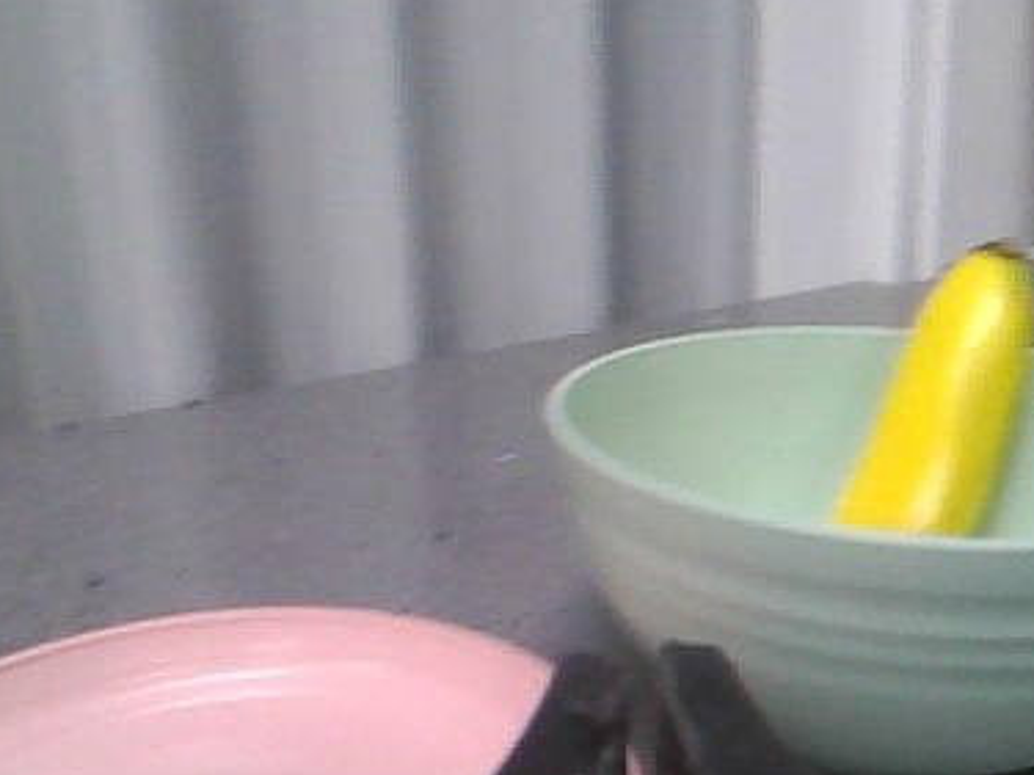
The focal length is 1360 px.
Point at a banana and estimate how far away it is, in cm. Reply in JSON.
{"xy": [944, 426], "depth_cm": 43.8}
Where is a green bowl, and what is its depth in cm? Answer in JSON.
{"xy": [900, 657], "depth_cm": 30.9}
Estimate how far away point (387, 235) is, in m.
0.775
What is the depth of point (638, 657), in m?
0.442
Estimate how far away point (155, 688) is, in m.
0.400
